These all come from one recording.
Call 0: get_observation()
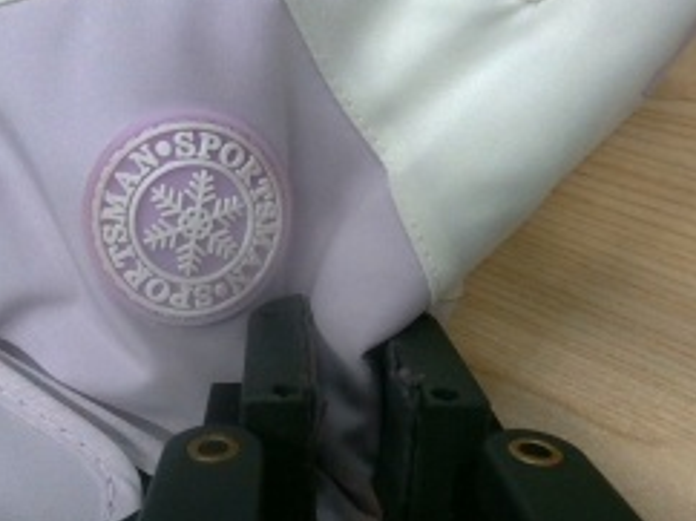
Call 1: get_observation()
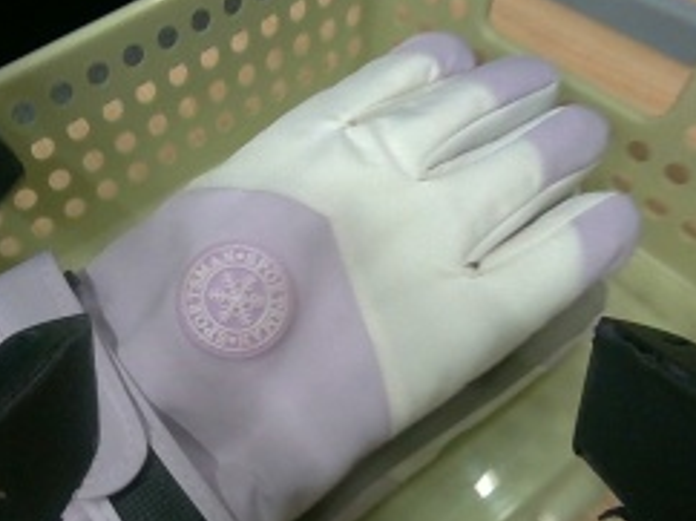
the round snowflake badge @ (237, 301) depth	156 mm
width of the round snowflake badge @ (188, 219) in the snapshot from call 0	27 mm
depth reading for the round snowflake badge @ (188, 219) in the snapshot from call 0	89 mm
